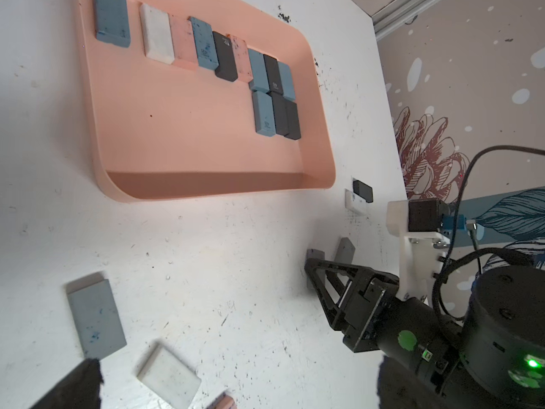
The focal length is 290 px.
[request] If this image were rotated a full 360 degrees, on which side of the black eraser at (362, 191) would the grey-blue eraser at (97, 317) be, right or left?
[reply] Left.
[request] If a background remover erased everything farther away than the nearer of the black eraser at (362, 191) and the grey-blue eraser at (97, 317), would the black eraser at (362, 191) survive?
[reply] No.
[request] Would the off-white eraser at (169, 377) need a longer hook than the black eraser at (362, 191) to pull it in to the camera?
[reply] No.
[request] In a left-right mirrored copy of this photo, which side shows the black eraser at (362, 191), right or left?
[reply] Left.
